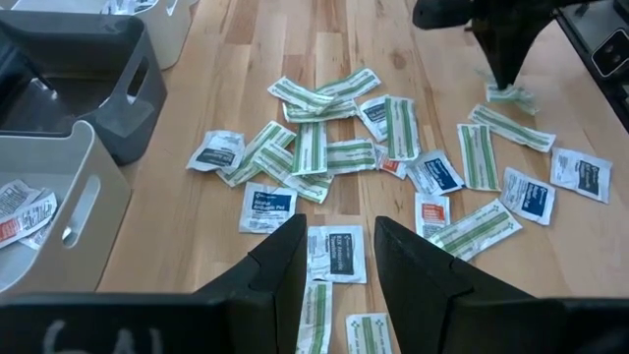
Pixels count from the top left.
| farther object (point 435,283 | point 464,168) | point 464,168 |
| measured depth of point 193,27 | 446 mm |
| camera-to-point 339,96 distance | 379 mm |
